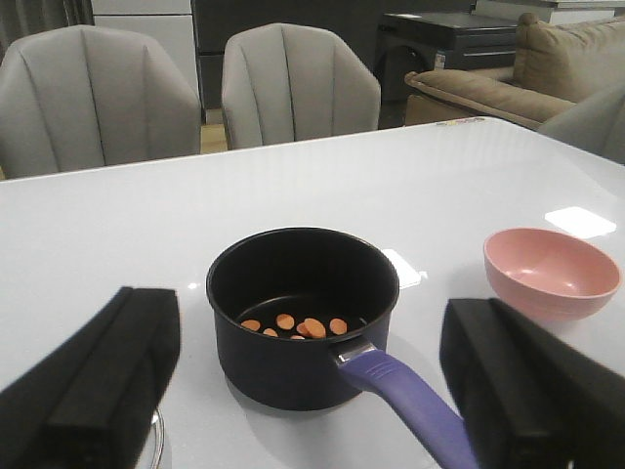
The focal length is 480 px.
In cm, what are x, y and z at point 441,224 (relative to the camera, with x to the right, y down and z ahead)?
(18.5, 1.6, 69.1)

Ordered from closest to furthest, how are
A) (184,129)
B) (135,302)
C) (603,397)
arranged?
(603,397)
(135,302)
(184,129)

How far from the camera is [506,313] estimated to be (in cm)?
9.7

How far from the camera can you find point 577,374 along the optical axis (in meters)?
0.08

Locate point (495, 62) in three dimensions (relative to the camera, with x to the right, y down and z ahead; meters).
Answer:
(0.773, -0.639, 2.046)

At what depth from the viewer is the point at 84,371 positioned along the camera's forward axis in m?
0.08

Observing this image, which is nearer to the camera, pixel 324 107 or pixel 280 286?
pixel 280 286

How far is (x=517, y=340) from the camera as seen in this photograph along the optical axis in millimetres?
91

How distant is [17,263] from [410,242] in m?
0.49

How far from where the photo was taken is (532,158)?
92.6 centimetres

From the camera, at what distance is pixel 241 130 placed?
4.181ft

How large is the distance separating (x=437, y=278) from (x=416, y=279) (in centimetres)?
2.5

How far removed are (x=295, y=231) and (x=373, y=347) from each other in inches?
6.60

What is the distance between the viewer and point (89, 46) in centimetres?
121.5

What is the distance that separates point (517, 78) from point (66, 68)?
5.266ft

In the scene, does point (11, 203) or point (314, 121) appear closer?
point (11, 203)

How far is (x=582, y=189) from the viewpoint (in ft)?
2.66

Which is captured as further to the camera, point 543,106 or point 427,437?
point 543,106

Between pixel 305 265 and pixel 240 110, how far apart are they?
2.771 ft

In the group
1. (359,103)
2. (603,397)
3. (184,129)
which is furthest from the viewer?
(359,103)

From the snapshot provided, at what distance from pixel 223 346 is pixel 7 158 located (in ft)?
3.13

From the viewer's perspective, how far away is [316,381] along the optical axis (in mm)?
376

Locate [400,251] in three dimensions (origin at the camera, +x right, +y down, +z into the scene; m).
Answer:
(0.114, 0.050, 0.624)
